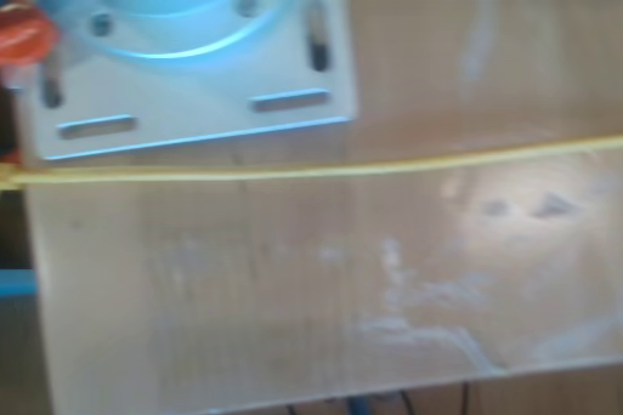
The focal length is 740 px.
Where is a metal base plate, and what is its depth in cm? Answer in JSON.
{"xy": [192, 102], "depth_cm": 29.0}
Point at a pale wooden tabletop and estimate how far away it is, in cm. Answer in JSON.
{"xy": [377, 291], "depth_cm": 29.9}
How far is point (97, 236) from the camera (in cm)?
29.5
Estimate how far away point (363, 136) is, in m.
0.296
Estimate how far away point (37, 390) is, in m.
1.045
